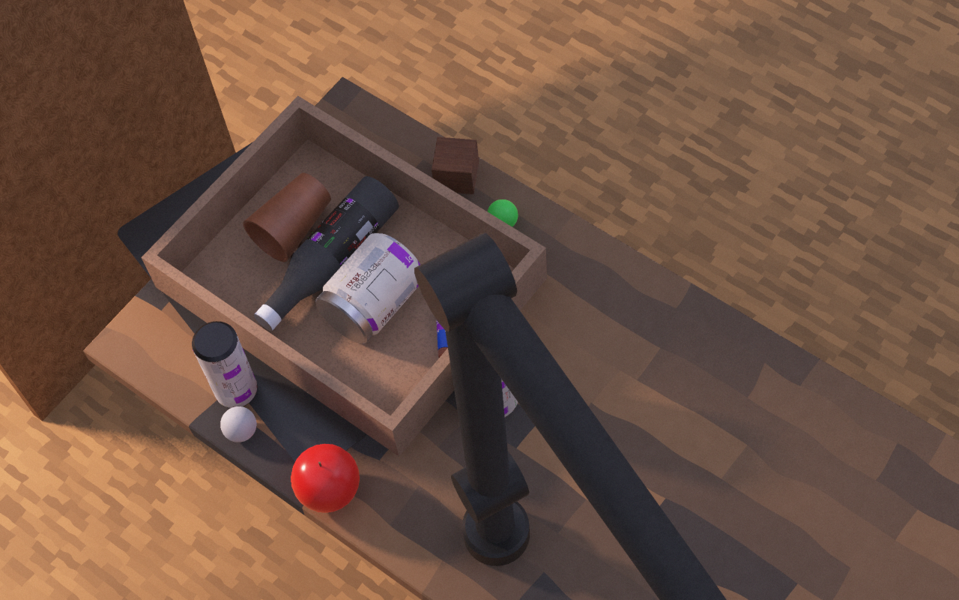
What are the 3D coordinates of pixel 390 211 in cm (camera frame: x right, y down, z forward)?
(-11.3, -11.3, 196.2)

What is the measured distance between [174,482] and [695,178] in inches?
41.09

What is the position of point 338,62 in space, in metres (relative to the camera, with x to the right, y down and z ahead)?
(-0.266, -0.447, 2.905)

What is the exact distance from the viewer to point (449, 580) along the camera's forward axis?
5.777 feet

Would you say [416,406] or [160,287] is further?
[160,287]

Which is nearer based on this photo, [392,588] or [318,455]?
[318,455]

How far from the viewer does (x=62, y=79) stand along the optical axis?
2156 millimetres

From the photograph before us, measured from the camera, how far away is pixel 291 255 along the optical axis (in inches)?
77.91

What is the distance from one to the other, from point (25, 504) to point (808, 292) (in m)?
1.34

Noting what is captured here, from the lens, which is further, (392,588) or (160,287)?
(392,588)

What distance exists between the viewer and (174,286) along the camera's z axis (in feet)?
6.26

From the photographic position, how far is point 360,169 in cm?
202.8

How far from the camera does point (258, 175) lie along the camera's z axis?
2.01 meters

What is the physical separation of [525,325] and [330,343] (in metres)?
0.71

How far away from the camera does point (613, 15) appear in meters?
2.92

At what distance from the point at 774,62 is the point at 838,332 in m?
0.57

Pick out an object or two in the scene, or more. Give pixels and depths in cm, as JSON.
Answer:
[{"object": "ball", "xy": [238, 424], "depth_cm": 182.7}]

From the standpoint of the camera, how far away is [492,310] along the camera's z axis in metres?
1.23
